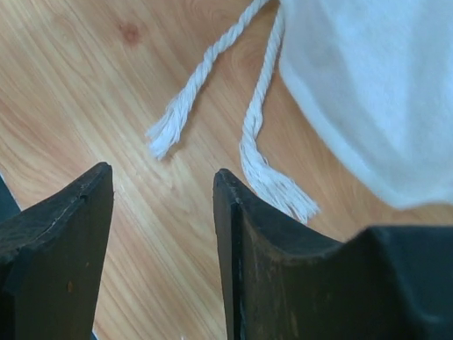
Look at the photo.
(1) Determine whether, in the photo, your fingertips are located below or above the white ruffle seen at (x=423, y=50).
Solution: below
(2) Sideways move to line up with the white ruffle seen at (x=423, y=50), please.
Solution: right by 8.5 cm
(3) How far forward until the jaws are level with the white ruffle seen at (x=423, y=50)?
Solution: 1.5 cm
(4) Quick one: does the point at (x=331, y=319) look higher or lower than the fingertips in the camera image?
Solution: lower
